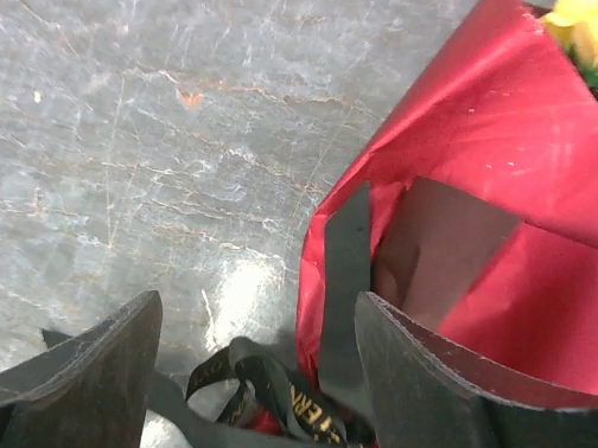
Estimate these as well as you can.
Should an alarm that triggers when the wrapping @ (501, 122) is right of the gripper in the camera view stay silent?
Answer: No
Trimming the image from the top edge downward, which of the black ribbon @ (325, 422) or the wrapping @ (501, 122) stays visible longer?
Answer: The black ribbon
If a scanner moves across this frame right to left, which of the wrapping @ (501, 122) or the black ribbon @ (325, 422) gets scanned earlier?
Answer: The wrapping
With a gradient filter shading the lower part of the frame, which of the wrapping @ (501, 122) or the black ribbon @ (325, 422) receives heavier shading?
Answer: The black ribbon
